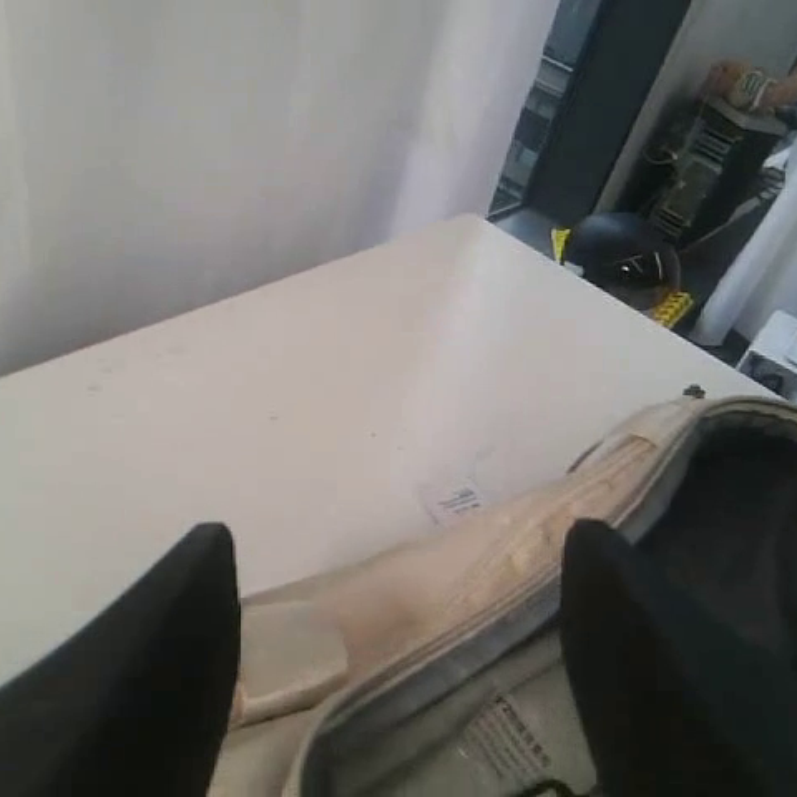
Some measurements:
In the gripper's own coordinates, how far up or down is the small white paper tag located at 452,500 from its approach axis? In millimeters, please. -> down: 211
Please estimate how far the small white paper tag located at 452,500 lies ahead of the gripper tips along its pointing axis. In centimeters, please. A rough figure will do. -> 39
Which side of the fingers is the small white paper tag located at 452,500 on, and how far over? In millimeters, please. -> right: 42
